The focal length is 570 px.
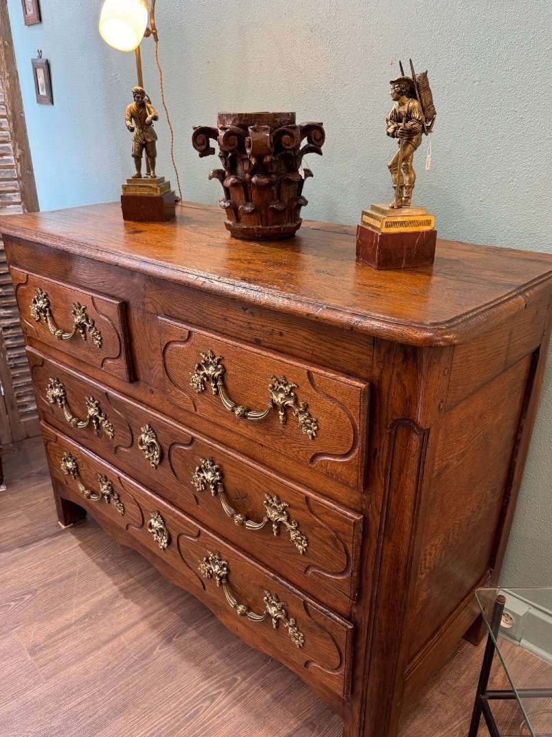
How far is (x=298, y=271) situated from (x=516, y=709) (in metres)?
1.07

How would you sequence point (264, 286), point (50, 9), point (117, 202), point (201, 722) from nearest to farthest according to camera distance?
point (264, 286) → point (201, 722) → point (117, 202) → point (50, 9)

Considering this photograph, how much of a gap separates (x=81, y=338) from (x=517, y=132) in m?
1.01

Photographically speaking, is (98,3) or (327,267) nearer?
(327,267)

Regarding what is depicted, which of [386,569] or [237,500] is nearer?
[386,569]

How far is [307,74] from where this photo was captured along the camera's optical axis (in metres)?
1.37

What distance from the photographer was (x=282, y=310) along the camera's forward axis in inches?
31.7

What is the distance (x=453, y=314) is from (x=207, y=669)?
3.59ft

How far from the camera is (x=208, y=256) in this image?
103 cm

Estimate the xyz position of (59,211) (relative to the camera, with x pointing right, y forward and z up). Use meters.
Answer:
(-0.58, 1.52, 0.42)

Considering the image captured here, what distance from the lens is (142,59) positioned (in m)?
1.80

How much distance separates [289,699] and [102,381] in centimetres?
84

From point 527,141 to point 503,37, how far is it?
192mm

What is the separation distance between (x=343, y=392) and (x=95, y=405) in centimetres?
78

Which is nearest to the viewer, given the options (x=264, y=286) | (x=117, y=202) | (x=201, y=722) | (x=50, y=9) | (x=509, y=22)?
(x=264, y=286)

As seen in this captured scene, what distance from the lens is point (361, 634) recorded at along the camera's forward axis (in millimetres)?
948

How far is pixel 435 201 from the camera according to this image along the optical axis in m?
1.23

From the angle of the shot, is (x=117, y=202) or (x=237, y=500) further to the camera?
(x=117, y=202)

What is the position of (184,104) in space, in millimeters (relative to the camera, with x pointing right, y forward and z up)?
(-274, 1702, 787)

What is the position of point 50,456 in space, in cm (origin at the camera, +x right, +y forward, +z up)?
(-66, 168, -26)

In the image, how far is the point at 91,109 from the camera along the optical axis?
2.08 meters

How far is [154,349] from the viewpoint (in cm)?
111

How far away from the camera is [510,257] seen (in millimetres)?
1028
